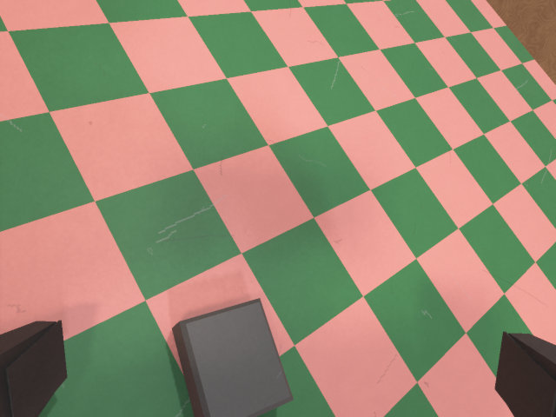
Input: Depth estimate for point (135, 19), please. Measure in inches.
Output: 7.2 inches.
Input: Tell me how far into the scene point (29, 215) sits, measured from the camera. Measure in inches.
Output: I'd estimate 5.1 inches.
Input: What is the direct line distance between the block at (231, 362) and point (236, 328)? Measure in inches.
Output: 0.4 inches or so.
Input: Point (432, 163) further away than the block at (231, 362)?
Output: Yes
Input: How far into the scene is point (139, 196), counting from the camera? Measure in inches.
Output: I'd estimate 5.8 inches.
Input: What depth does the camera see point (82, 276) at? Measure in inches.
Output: 5.0 inches from the camera.
